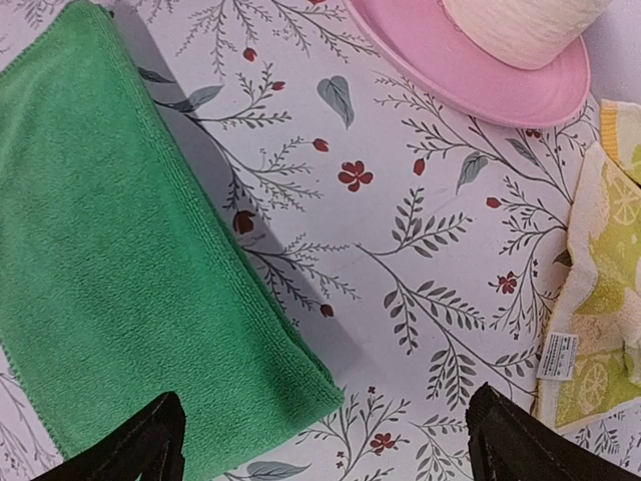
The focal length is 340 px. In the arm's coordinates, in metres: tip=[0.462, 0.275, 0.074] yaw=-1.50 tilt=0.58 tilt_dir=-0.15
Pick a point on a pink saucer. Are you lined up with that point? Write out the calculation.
Pink saucer: at (413, 32)
Spot straight below the gripper: (312, 376)
Error right in the image: about 0.069 m
Error up in the image: about 0.190 m
Image right, in the arm's axes = (cos(yaw), sin(yaw)) = (cos(-1.50), sin(-1.50)) = (0.071, -0.997)
Image up, in the arm's axes = (-sin(yaw), cos(yaw)) = (0.997, 0.071)
Move = error right * image right + error up * image up = 0.069 * (0.071, -0.997) + 0.190 * (0.997, 0.071) = (0.194, -0.055) m
New position = tip + move = (0.462, 0.275) + (0.194, -0.055) = (0.656, 0.220) m
Distance to move = sqrt(0.194^2 + (-0.055)^2) = 0.202 m
Lined up (within 0.02 m)? 0.202 >= 0.02, so no
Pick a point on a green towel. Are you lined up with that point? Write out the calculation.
Green towel: at (132, 298)
Spot straight below the gripper: (312, 376)
Error right in the image: about -0.080 m
Error up in the image: about 0.032 m
Image right, in the arm's axes = (cos(yaw), sin(yaw)) = (cos(-1.50), sin(-1.50)) = (0.071, -0.997)
Image up, in the arm's axes = (-sin(yaw), cos(yaw)) = (0.997, 0.071)
Move = error right * image right + error up * image up = -0.080 * (0.071, -0.997) + 0.032 * (0.997, 0.071) = (0.026, 0.082) m
New position = tip + move = (0.462, 0.275) + (0.026, 0.082) = (0.488, 0.357) m
Distance to move = sqrt(0.026^2 + 0.082^2) = 0.086 m
Lined up (within 0.02 m)? 0.086 >= 0.02, so no
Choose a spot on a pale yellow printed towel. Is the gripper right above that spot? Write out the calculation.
Pale yellow printed towel: at (597, 308)
Spot straight below the gripper: (312, 376)
Error right in the image: about 0.176 m
Error up in the image: about 0.013 m
Image right, in the arm's axes = (cos(yaw), sin(yaw)) = (cos(-1.50), sin(-1.50)) = (0.071, -0.997)
Image up, in the arm's axes = (-sin(yaw), cos(yaw)) = (0.997, 0.071)
Move = error right * image right + error up * image up = 0.176 * (0.071, -0.997) + 0.013 * (0.997, 0.071) = (0.025, -0.175) m
New position = tip + move = (0.462, 0.275) + (0.025, -0.175) = (0.487, 0.100) m
Distance to move = sqrt(0.025^2 + (-0.175)^2) = 0.177 m
Lined up (within 0.02 m)? 0.177 >= 0.02, so no
